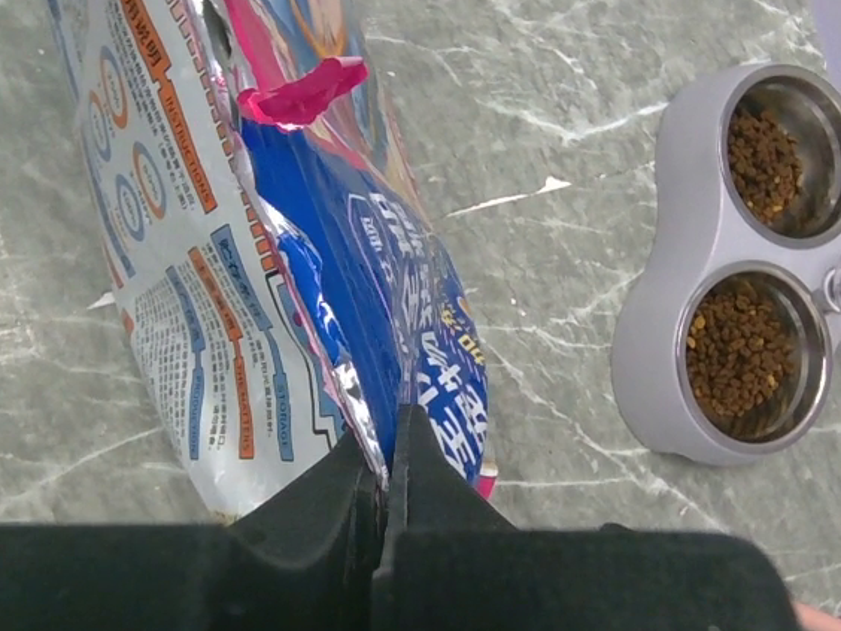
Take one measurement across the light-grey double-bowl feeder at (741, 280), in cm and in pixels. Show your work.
True size ≈ 29.2 cm
Opposite edges: (702, 461), (788, 66)
Size in the image = √((788 − 702)² + (461 − 66)²) = 404 px
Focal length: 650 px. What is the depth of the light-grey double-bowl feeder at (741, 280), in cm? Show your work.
Distance = focal length × true size / size in the image = 650 × 29.2 / 404 = 47.0 cm
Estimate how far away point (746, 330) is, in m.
0.46
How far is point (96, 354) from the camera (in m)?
0.37
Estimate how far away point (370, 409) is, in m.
0.14
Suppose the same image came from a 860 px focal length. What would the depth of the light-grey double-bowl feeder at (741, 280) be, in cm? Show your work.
Distance = focal length × true size / size in the image = 860 × 29.2 / 404 = 62.2 cm
